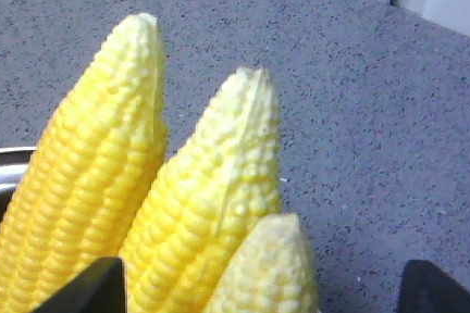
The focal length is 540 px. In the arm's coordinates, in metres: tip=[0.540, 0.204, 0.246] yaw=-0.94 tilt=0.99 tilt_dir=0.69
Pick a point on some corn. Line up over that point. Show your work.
Corn: pixel (96, 162)
Going straight down, the gripper lands at: (266, 299)
Error right in the image ≈ -0.053 m
Error up in the image ≈ 0.048 m
Image right, in the arm's axes = (cos(yaw), sin(yaw)) = (cos(-0.94), sin(-0.94)) = (0.590, -0.808)
Image up, in the arm's axes = (-sin(yaw), cos(yaw)) = (0.808, 0.590)
Move = error right × image right + error up × image up = -0.053 × (0.590, -0.808) + 0.048 × (0.808, 0.590) = (0.008, 0.071) m
Target = tip + move = (0.540, 0.204) + (0.008, 0.071) = (0.548, 0.275) m
Distance to move = √(0.008² + 0.071²) = 0.071 m
Lined up already (within 0.02 m)? 0.071 ≥ 0.02, so no
